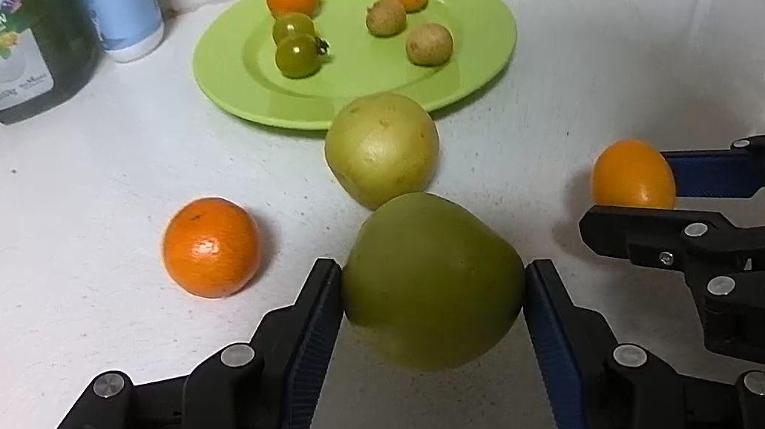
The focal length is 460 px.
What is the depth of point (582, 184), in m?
0.220
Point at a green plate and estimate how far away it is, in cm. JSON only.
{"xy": [475, 64], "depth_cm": 27.0}
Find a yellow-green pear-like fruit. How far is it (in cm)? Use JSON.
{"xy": [381, 149], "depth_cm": 17.8}
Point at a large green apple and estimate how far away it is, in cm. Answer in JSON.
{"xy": [431, 281], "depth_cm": 9.9}
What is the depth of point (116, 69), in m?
0.310
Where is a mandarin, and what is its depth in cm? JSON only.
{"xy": [211, 247], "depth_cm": 15.2}
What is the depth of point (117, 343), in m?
0.150
